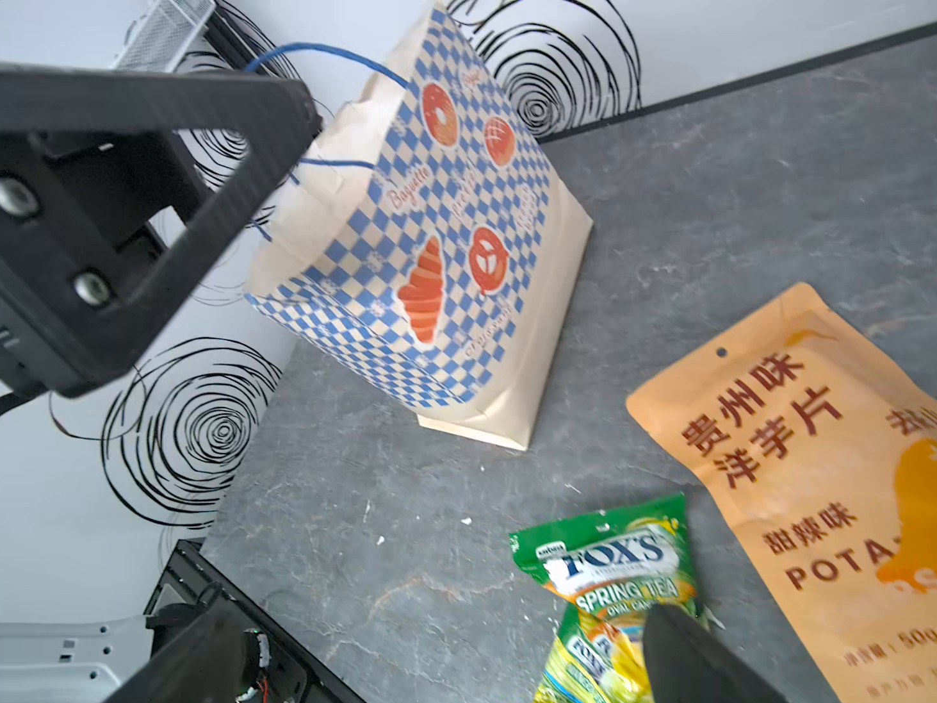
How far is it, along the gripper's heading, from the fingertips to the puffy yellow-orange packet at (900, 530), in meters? About 0.122 meters, forward only.
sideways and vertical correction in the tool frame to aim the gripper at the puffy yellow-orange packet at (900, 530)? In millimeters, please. It's 269 millimeters right and 97 millimeters down.
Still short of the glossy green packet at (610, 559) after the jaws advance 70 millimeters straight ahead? yes
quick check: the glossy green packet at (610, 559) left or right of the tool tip The answer is right.
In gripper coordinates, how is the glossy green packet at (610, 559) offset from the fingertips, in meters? It's 0.126 meters right, 0.162 meters down and 0.163 meters forward in the gripper's frame.
